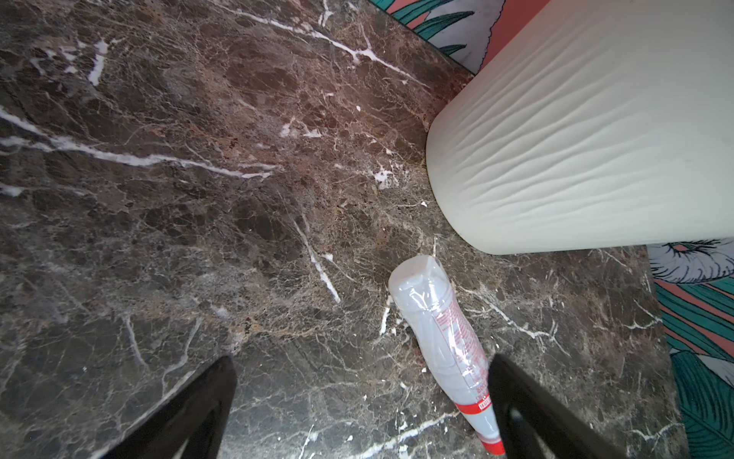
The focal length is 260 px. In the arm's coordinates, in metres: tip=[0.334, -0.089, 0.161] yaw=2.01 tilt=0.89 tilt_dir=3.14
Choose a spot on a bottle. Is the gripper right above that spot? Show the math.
Bottle: pixel (424, 297)
Going straight down, the gripper lands at: (281, 336)
Error right in the picture ≈ 0.103 m
Error up in the picture ≈ 0.029 m
Picture right, in the arm's axes = (cos(yaw), sin(yaw)) = (cos(2.01), sin(2.01)) = (-0.425, 0.905)
Picture up, in the arm's axes = (-sin(yaw), cos(yaw)) = (-0.905, -0.425)
Move = error right × picture right + error up × picture up = 0.103 × (-0.425, 0.905) + 0.029 × (-0.905, -0.425) = (-0.070, 0.081) m
Goal = tip + move = (0.334, -0.089) + (-0.070, 0.081) = (0.264, -0.008) m
Distance to move = √((-0.070)² + 0.081²) = 0.107 m
Lined up (within 0.02 m)? 0.107 ≥ 0.02, so no
